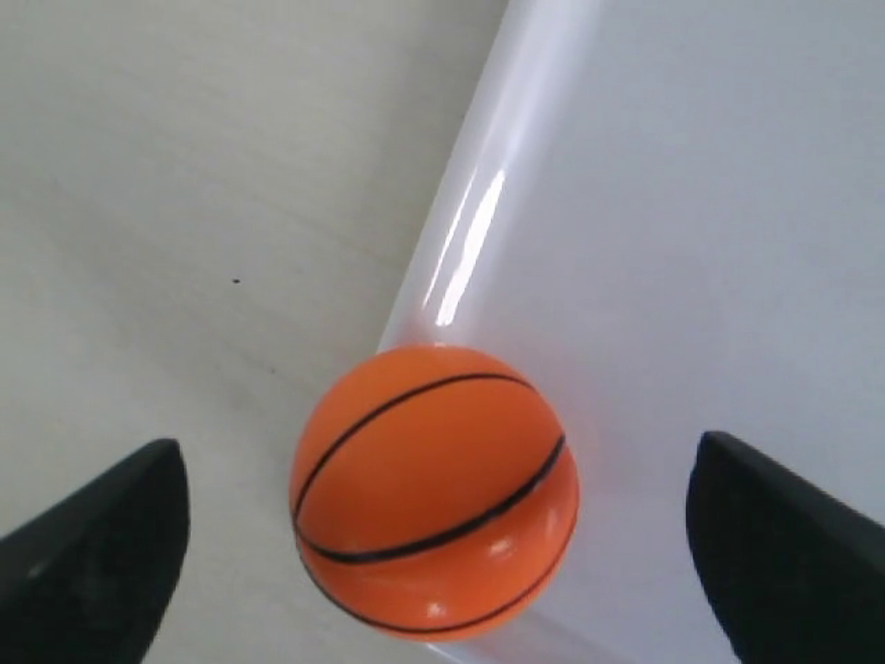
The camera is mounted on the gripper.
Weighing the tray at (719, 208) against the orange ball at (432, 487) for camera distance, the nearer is the orange ball.
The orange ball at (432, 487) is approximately 5.4 cm in width.
